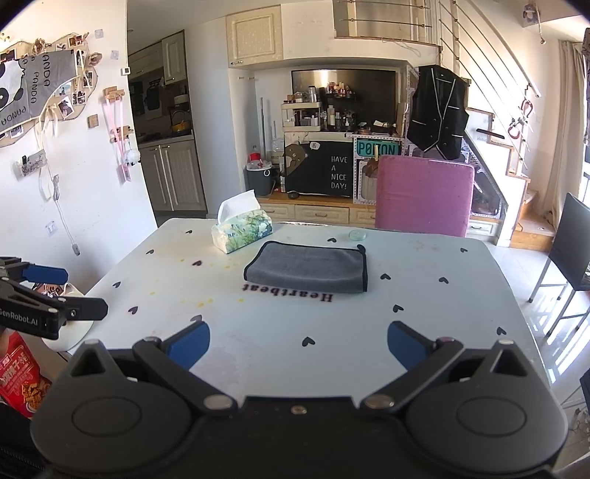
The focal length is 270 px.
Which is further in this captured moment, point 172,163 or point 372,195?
point 172,163

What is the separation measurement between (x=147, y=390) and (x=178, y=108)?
289.3cm

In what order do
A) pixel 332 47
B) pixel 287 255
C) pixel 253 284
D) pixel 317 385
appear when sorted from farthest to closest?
pixel 332 47 > pixel 287 255 > pixel 253 284 > pixel 317 385

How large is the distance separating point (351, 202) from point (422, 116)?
0.971 meters

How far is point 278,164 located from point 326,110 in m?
0.739

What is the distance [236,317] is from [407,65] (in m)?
2.066

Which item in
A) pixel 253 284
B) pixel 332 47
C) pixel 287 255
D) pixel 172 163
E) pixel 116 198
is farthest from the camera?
pixel 172 163

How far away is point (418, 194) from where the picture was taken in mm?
1877

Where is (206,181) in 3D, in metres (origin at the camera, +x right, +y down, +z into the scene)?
(-0.923, -0.725, 2.535)

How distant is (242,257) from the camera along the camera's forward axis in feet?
2.596

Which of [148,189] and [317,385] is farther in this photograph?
[148,189]

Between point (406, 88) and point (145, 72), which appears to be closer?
point (406, 88)

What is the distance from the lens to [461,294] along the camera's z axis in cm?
59.6

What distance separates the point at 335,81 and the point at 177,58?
1510 mm

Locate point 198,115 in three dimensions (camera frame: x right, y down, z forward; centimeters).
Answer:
(-92.8, -127.8, 216.2)

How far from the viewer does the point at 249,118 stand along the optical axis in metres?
2.394

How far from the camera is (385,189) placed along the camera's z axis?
1.919 m

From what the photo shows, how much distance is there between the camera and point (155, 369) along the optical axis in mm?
67

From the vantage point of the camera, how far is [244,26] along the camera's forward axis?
161.2 centimetres

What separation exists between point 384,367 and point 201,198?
265.1 centimetres

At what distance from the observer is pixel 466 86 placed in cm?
147.7

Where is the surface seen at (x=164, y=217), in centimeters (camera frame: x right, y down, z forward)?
(-156.7, -43.0, 287.3)

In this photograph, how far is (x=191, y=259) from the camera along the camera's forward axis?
2.602 ft
